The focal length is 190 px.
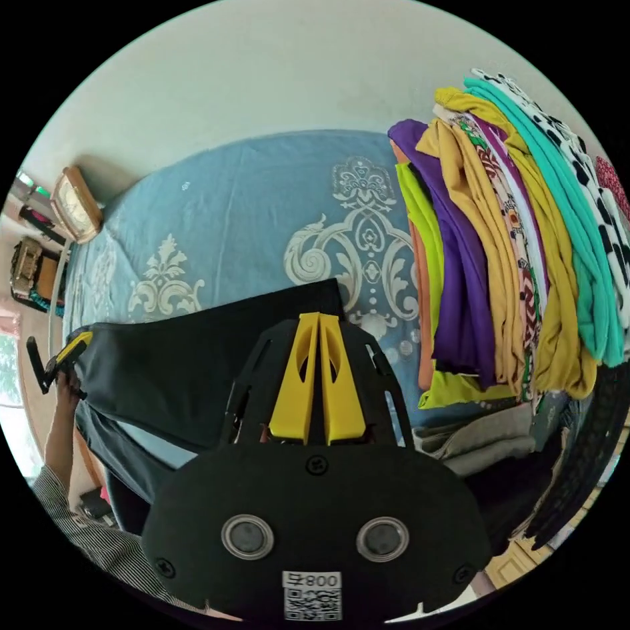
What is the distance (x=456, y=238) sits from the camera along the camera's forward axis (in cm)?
11.4

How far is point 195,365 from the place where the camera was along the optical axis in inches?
9.32

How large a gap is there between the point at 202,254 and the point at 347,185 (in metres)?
0.251

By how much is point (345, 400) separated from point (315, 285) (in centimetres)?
17.7

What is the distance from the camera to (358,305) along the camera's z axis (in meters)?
0.222

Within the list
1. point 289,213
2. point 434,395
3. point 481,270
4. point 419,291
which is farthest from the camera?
point 289,213

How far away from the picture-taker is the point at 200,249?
0.263 m

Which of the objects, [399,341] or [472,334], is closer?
[472,334]

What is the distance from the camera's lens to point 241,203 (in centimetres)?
26.3

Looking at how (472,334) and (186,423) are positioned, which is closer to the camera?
(472,334)

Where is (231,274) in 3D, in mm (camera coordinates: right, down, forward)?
(-119, -58, 249)

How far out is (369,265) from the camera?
0.746 ft

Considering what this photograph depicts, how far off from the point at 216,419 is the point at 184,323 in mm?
152

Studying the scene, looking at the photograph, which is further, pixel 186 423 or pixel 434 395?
pixel 186 423

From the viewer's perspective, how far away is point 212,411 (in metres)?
0.221

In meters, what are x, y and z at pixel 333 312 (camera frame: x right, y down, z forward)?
(0.022, -0.003, 0.221)

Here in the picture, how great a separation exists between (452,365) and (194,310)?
0.321 metres

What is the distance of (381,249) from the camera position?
22.9cm

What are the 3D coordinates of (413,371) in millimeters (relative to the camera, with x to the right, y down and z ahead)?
(118, 67, 200)

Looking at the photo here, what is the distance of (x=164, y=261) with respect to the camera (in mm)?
273

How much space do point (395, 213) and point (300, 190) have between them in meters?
0.146

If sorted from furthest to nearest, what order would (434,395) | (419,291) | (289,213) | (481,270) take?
(289,213) > (419,291) > (434,395) > (481,270)

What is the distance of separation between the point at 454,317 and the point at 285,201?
26.5 centimetres
